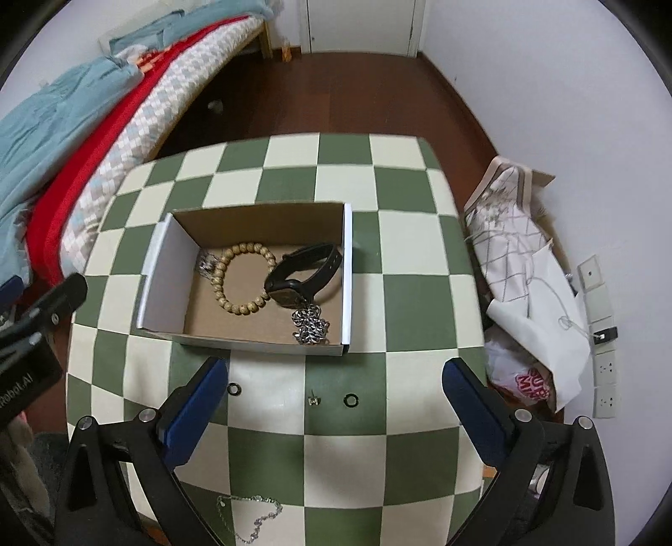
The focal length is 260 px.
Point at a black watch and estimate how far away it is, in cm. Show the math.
Pixel: (290, 292)
Endpoints: (278, 304), (326, 242)
Size in pixels = sqrt((326 - 278)**2 + (304 - 242)**2) = 78 px
Physical size ~ 7.4 cm
Distance = focal length * physical size / size in pixels = 260 * 7.4 / 78 = 24.7 cm
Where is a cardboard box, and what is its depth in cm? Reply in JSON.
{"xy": [180, 310], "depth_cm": 24.2}
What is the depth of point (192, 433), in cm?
7.0
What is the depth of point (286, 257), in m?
0.252
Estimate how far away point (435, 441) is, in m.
0.206
